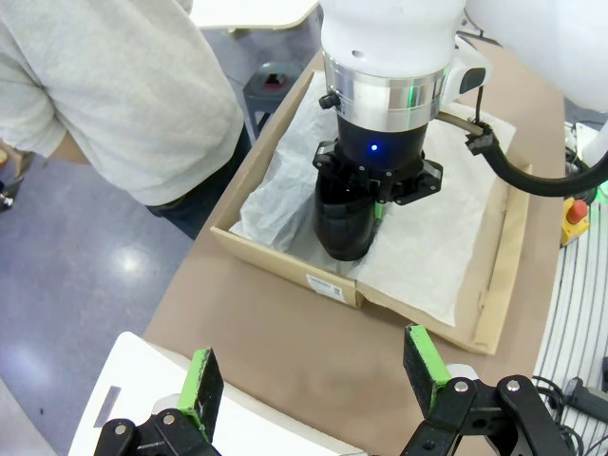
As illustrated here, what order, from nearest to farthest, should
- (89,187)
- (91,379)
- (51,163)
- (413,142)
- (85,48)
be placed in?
1. (413,142)
2. (85,48)
3. (91,379)
4. (89,187)
5. (51,163)

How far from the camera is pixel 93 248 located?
1.870m

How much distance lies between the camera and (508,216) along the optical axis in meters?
0.501

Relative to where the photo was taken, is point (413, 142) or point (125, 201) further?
point (125, 201)

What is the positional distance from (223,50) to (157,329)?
2.335 m

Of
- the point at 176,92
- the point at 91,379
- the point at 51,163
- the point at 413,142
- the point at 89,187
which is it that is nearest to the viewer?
the point at 413,142

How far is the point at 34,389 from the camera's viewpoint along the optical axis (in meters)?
1.547

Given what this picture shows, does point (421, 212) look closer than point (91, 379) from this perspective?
Yes

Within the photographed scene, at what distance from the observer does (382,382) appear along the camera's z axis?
44.9 cm

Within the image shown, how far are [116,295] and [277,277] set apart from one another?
5.122ft

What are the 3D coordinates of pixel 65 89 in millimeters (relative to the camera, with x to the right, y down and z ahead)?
(-382, -230, 424)

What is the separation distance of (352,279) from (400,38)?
0.918ft

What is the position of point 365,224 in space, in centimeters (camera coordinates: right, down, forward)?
(6.6, -1.0, 37.2)

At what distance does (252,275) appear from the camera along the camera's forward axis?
0.551 metres

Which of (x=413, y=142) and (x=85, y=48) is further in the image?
(x=85, y=48)

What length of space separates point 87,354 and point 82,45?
1.777 metres

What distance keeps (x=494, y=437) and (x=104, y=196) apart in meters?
2.404

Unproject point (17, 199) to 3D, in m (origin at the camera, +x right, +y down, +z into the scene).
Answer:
(-2.531, -0.297, 2.285)

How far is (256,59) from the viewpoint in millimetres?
2152

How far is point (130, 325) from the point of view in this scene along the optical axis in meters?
1.618

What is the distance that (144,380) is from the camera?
486mm

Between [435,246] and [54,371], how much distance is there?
2.190 m

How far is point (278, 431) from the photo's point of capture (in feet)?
1.042
